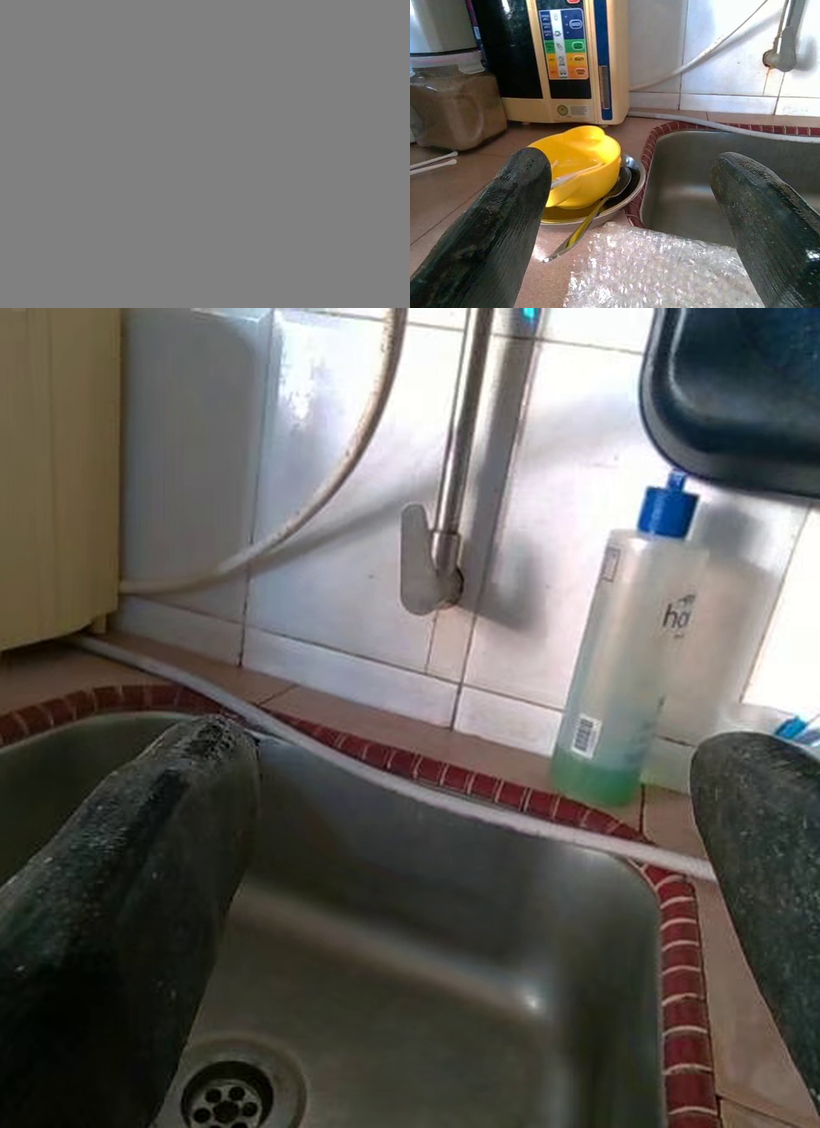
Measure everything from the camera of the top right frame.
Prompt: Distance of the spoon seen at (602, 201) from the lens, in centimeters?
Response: The spoon seen at (602, 201) sits about 25cm away.

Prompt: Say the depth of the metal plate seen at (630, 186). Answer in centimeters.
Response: Roughly 28cm.

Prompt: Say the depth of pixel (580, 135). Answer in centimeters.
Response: Around 34cm.

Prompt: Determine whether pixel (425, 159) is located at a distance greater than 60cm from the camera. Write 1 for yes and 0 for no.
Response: 0

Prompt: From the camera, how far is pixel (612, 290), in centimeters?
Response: Around 16cm.

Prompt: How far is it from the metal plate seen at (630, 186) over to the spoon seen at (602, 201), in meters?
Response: Best guess: 0.04m.

